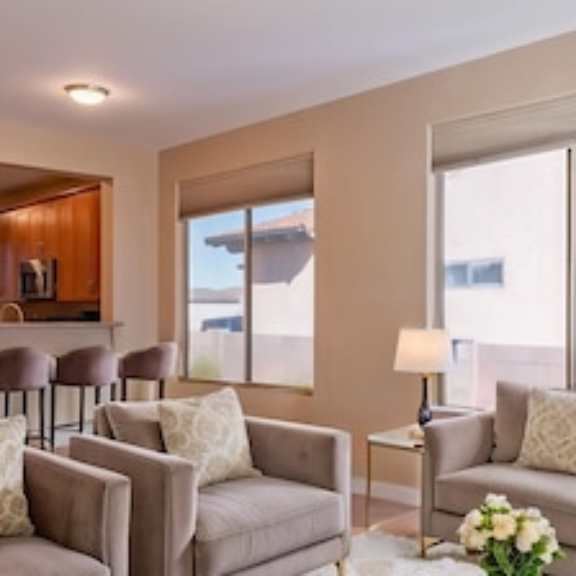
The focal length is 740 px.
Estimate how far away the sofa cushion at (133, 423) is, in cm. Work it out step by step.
Endpoints: (95, 427), (160, 427)
Actual span ≈ 28.3 cm
Apparent span = 160 - 95 = 65 px
Distance = focal length × actual span / apparent span = 740 × 28.3 / 65 = 322.2 cm
